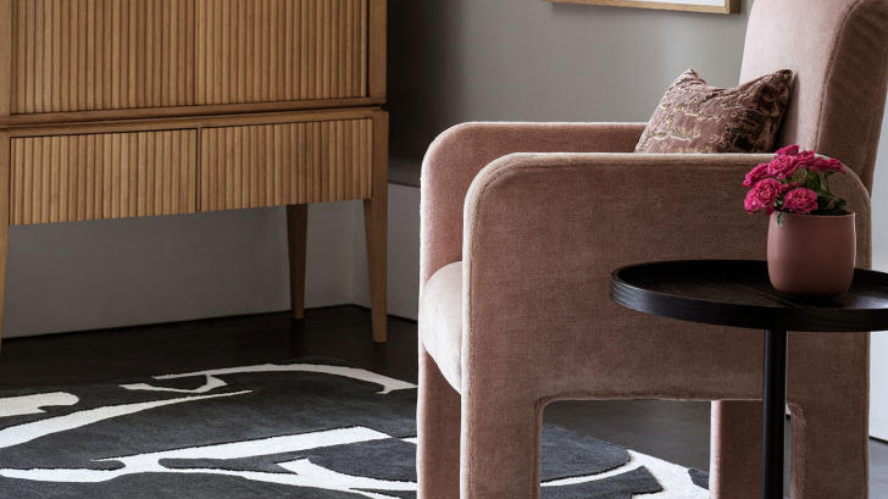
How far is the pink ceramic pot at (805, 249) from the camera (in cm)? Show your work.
Edges: (766, 254), (855, 254)
Actual size ≈ 11.2 cm
Apparent size = 855 - 766 = 89 px
Focal length ≈ 1880 px
Depth = focal length · actual size / apparent size = 1880 · 11.2 / 89 = 236.6 cm
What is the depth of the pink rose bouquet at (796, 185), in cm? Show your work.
Edges: (744, 202), (845, 202)
Actual size ≈ 13.0 cm
Apparent size = 845 - 744 = 101 px
Depth = focal length · actual size / apparent size = 1880 · 13.0 / 101 = 242.0 cm
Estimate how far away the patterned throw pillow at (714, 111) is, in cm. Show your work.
Edges: (652, 114), (787, 113)
Actual size ≈ 20.7 cm
Apparent size = √((787 - 652)² + (114 - 113)²) = 135 px
Depth = focal length · actual size / apparent size = 1880 · 20.7 / 135 = 288.3 cm
